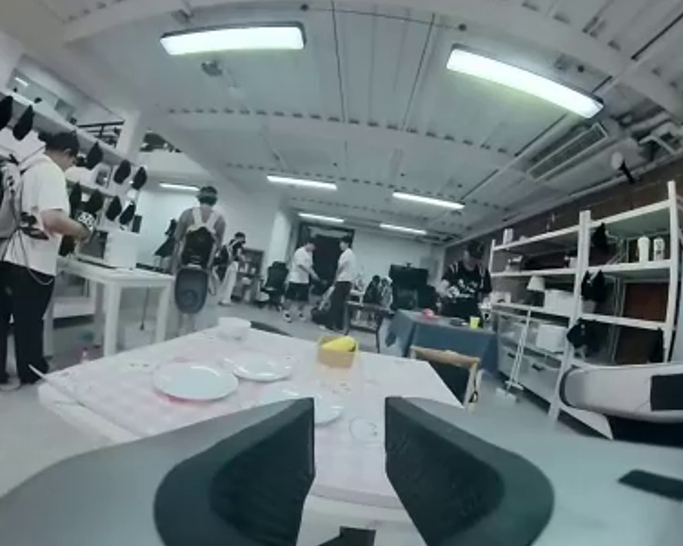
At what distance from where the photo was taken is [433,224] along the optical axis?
5.173 metres

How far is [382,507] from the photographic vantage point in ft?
0.879

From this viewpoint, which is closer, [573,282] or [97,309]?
[97,309]

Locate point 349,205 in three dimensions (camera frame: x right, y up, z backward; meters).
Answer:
(0.154, 1.303, -5.222)

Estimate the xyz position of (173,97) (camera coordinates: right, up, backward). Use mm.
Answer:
(-2310, 2387, -3044)

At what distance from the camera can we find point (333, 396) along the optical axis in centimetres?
54.5

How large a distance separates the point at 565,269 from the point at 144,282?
12.898 ft

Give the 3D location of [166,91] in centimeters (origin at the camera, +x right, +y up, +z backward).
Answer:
(-234.1, 238.8, -290.0)

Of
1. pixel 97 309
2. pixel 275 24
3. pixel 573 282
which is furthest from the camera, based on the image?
pixel 573 282

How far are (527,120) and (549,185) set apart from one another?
4.259ft

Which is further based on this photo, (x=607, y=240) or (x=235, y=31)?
(x=607, y=240)

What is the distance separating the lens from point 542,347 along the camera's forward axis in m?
2.519

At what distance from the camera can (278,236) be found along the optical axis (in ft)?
17.148

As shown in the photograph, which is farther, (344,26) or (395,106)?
(395,106)

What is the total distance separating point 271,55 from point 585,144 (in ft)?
11.193

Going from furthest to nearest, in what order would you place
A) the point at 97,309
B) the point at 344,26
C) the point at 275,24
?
the point at 97,309, the point at 344,26, the point at 275,24

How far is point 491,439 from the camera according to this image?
6.2 cm

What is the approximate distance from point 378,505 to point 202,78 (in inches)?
154.25

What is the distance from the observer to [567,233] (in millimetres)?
2523

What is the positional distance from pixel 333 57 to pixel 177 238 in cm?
233.3

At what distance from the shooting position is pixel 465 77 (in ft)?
7.093

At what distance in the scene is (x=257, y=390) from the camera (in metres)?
0.510

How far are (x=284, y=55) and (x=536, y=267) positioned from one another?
4.052m
